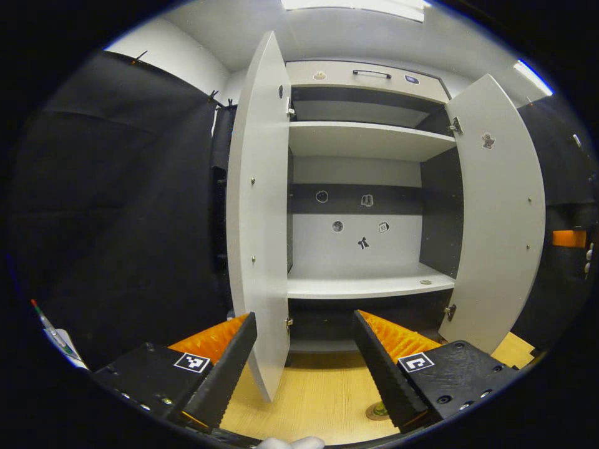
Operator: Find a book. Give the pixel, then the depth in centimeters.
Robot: I can't tell, because I don't see any book.
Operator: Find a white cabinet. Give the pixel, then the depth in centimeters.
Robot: (x=367, y=141), 48 centimetres
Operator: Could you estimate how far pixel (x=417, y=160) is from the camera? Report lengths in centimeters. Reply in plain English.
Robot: Relative to the camera, pixel (x=417, y=160) sits at a depth of 60 centimetres.
